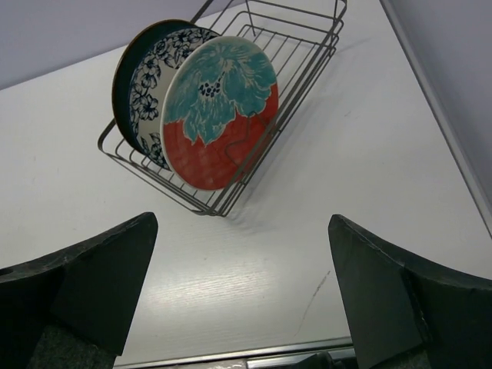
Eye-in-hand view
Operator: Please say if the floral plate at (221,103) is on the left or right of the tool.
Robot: left
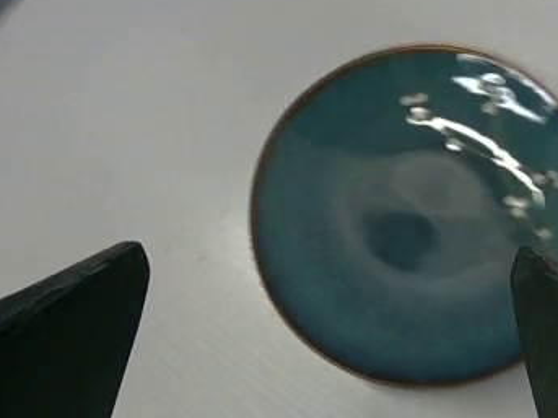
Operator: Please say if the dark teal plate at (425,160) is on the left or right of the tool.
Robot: right
